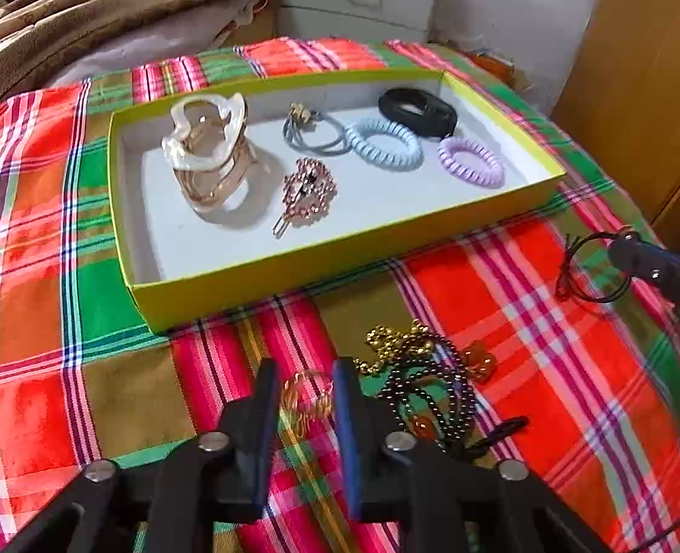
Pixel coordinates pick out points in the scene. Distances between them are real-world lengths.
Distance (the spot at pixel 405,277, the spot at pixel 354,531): 12 cm
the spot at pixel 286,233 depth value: 19 cm
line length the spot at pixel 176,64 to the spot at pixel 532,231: 35 cm
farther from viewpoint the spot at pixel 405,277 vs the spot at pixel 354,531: the spot at pixel 405,277
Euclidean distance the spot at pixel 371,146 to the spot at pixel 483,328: 13 cm
